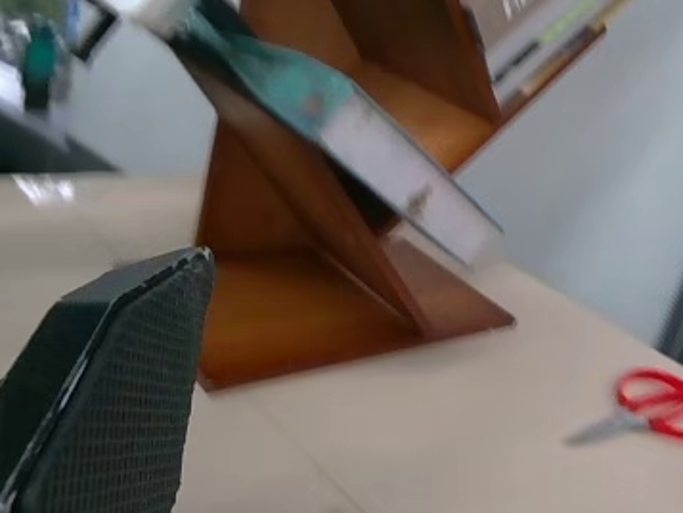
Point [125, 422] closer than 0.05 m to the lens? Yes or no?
No.
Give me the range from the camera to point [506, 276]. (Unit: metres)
Approximately 0.735 m.
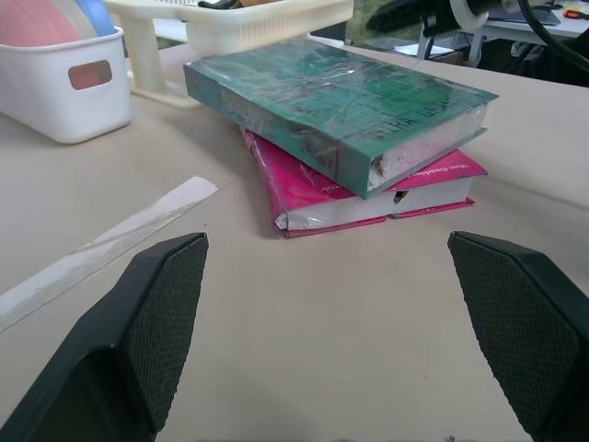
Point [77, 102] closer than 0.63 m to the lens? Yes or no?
Yes.
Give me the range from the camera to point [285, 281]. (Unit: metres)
Approximately 0.206 m.
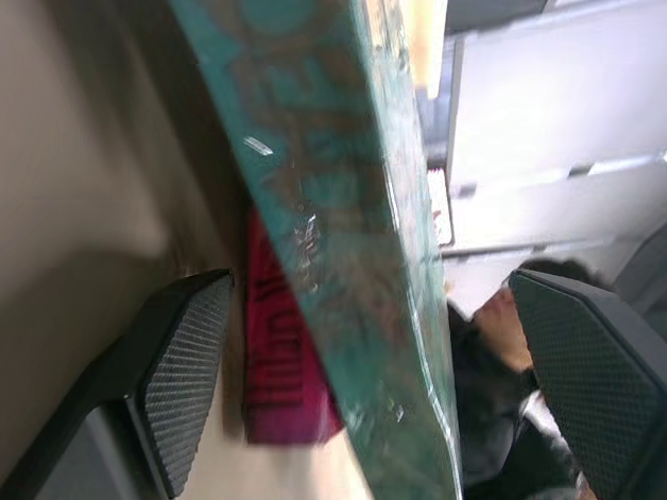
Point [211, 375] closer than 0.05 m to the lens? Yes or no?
No.
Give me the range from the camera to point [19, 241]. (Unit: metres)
Approximately 0.061 m.
